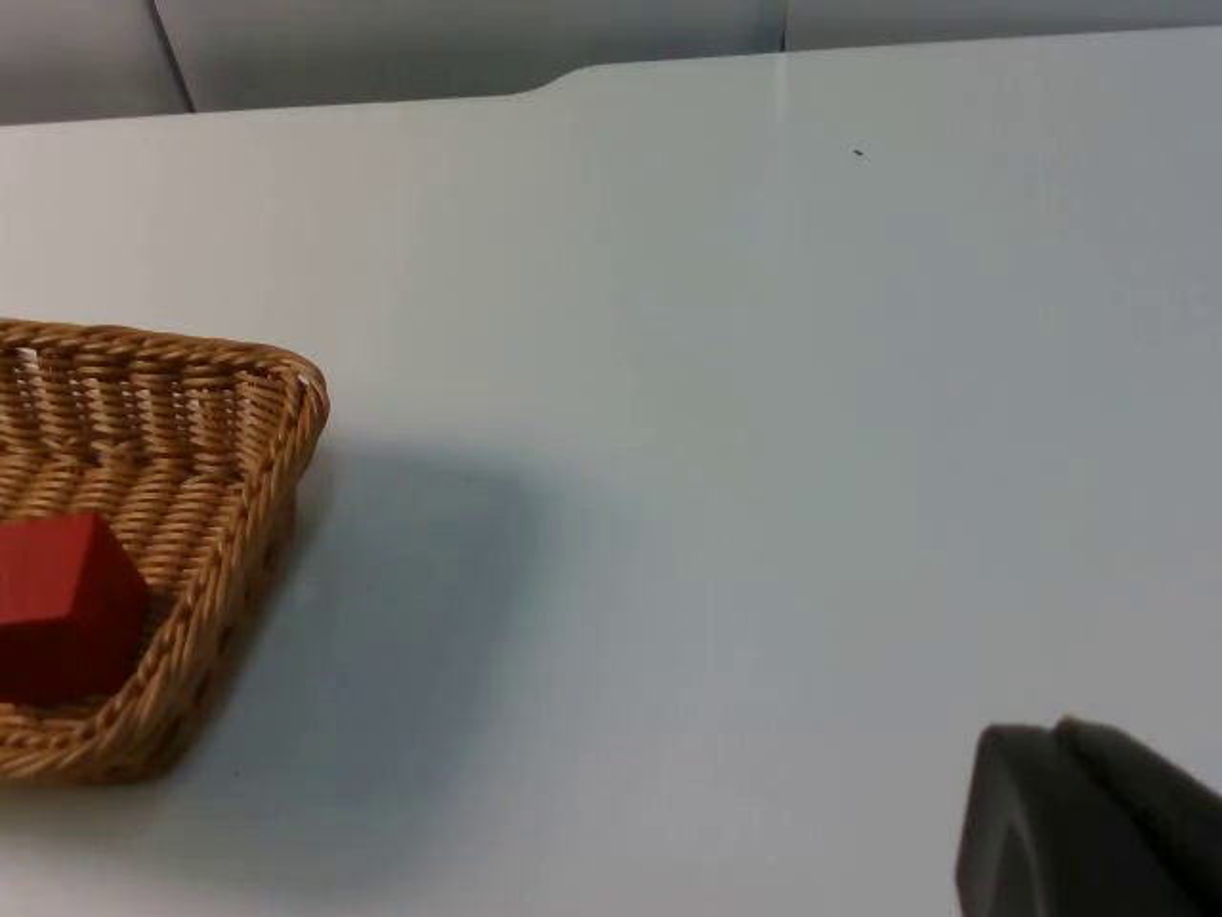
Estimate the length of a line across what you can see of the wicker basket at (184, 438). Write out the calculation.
Actual size ≈ 18.1 cm
Opposite edges: (164, 335), (164, 768)
Size in the image = 768 - 335 = 433 px
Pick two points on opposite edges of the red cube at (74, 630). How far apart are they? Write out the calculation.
Actual size ≈ 6.7 cm
Opposite edges: (74, 516), (74, 698)
Size in the image = 698 - 516 = 182 px
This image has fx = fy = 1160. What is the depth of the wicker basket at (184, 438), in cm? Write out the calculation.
Depth = focal length · actual size / size in the image = 1160 · 18.1 / 433 = 48.5 cm
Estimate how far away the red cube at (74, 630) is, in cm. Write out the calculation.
Depth = focal length · actual size / size in the image = 1160 · 6.7 / 182 = 42.7 cm
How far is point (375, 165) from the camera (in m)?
0.692
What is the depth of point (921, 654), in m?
0.448
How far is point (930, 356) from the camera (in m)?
0.554
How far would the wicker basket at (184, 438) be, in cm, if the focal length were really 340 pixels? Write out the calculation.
Depth = focal length · actual size / size in the image = 340 · 18.1 / 433 = 14.2 cm
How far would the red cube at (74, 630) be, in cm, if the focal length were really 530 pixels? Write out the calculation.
Depth = focal length · actual size / size in the image = 530 · 6.7 / 182 = 19.5 cm
